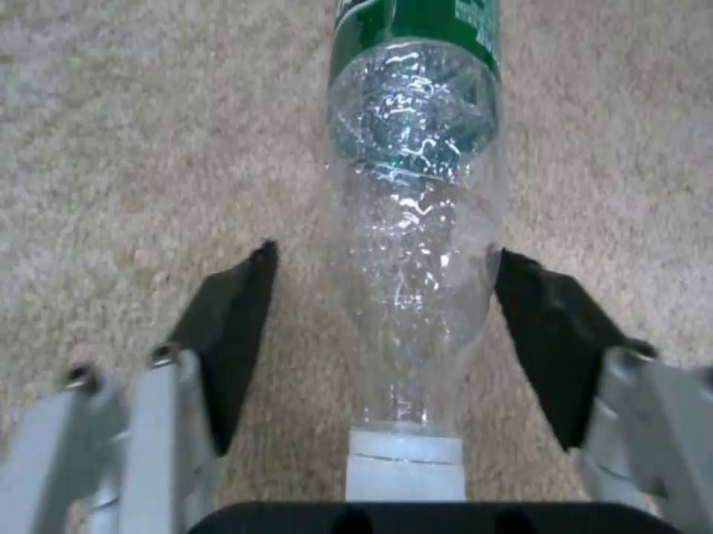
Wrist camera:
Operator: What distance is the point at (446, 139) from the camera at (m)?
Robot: 0.10 m
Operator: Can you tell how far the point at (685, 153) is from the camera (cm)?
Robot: 19 cm
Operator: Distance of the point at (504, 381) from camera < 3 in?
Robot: no
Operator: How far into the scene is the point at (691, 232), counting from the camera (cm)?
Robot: 18 cm
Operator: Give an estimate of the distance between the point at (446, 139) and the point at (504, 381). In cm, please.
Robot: 8 cm
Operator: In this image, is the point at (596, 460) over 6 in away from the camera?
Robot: no
